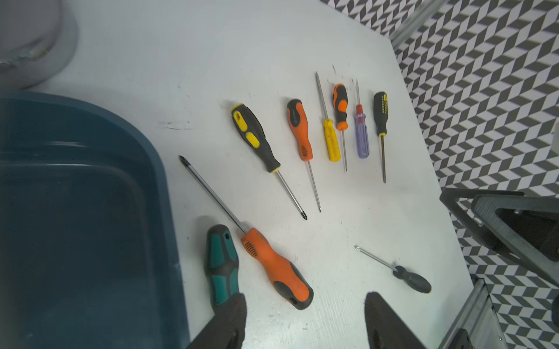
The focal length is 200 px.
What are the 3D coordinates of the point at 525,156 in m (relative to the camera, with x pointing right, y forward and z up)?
(0.555, 0.471, 0.075)

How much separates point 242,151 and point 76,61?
15.8 cm

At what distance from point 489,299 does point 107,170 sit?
867mm

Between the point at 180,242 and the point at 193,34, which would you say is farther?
the point at 193,34

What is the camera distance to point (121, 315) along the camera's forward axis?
0.145 m

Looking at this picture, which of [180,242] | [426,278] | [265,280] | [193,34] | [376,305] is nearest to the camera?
[376,305]

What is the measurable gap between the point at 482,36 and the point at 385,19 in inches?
9.54

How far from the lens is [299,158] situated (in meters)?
0.295

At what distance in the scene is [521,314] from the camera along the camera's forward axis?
20.08 inches

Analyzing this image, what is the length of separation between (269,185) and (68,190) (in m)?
0.174

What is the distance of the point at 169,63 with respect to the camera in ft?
0.727

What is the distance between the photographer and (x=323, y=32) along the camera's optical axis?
1.379ft

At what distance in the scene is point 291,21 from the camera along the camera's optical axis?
1.207 feet

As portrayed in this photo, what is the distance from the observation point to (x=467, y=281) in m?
0.511

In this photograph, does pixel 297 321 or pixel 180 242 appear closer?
pixel 180 242

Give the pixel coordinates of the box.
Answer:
(167, 211)

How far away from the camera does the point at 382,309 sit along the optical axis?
0.273 ft

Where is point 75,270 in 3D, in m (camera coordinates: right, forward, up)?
(-0.157, 0.138, -0.055)
